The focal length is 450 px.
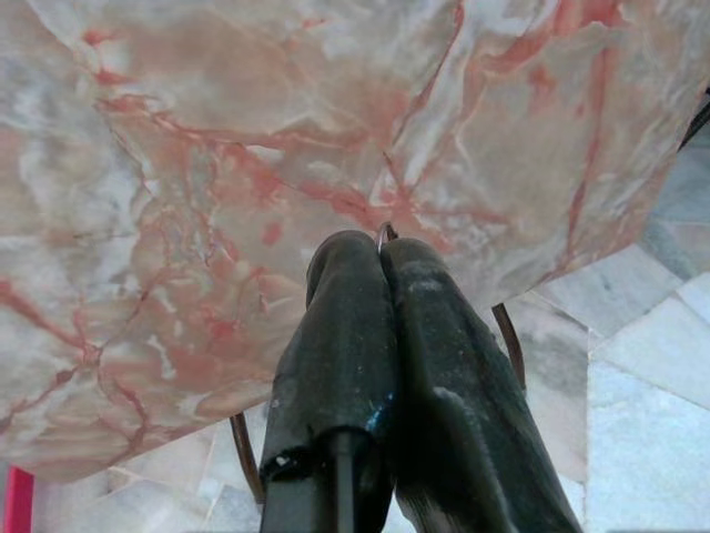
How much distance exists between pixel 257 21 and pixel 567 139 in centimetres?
34.1

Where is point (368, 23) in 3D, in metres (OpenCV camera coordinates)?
(0.016, -0.169, 0.310)

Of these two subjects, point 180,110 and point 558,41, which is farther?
point 558,41

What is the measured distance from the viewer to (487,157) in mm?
435

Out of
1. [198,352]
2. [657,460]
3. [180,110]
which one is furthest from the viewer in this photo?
[657,460]

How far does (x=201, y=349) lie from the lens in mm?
456

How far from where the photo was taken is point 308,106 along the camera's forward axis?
13.07 inches

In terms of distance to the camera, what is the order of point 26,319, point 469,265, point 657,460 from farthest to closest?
1. point 657,460
2. point 469,265
3. point 26,319

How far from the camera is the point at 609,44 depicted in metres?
0.403

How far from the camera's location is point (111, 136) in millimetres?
296

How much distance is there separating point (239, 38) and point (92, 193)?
150mm

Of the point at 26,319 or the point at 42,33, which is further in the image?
the point at 26,319

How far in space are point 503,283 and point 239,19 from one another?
459mm

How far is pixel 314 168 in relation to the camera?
1.207ft

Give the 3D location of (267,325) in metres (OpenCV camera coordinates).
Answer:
(-0.083, 0.066, 0.468)

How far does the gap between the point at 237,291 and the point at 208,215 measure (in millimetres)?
91

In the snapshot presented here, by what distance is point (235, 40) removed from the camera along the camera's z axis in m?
0.287

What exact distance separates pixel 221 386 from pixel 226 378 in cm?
1.6

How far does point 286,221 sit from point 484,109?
0.671 feet

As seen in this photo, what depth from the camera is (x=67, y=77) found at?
10.46 inches

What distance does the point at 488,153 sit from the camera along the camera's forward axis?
432mm

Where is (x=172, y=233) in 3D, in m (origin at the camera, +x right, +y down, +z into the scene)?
(-0.141, -0.024, 0.359)
